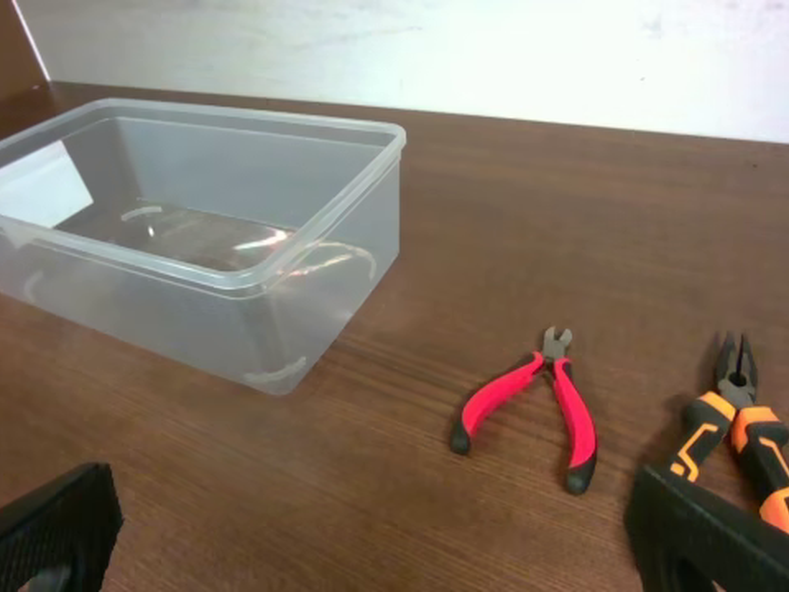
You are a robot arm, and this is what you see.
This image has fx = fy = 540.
[request] A bar sliding in from the right side of the image would reach which one last, the orange-and-black pliers at (727, 408) or the red pliers at (548, 360)?
[reply] the red pliers
[request] If I draw an arrow from the red pliers at (548, 360) to the gripper, does it point right or left?
[reply] left
[request] Seen from the camera, would moving leftward make the gripper's sideways miss of the orange-and-black pliers at (727, 408) worse?
[reply] yes
